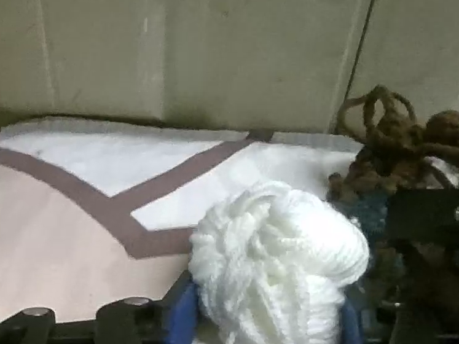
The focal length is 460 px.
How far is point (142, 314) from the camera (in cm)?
10.5
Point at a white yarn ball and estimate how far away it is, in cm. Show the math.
Location: (274, 255)
Endpoints: (204, 308), (368, 253)
Span in the image = √((368 − 204)² + (308 − 253)²) = 173 px
Physical span ≈ 5.2 cm
Depth = focal length × physical span ÷ span in the image = 460 × 5.2 ÷ 173 = 13.8 cm
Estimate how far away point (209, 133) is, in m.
0.235
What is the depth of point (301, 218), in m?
0.130
